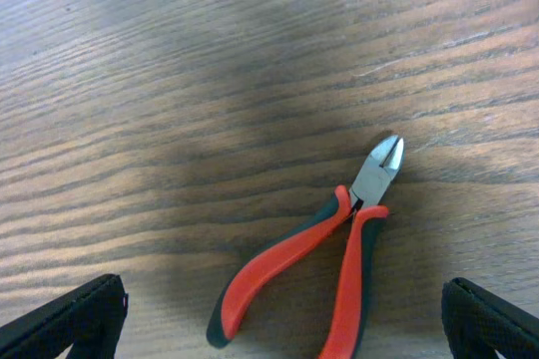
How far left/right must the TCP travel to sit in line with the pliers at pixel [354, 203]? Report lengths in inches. Right by 1.1 inches
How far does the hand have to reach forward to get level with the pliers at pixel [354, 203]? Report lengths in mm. 43 millimetres
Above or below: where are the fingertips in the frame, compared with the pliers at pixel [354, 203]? Below
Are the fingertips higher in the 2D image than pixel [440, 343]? Yes
